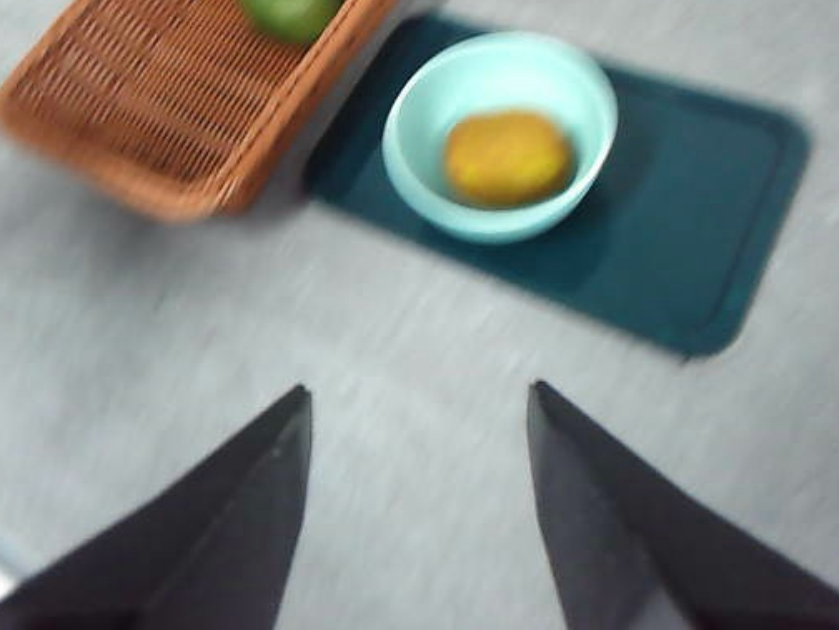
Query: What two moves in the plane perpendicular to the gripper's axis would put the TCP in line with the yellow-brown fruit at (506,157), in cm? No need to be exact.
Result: Right: 5 cm, then down: 4 cm.
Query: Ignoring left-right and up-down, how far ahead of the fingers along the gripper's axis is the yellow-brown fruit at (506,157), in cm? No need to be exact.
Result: ~28 cm.
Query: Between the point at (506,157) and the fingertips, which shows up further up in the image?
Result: The point at (506,157).
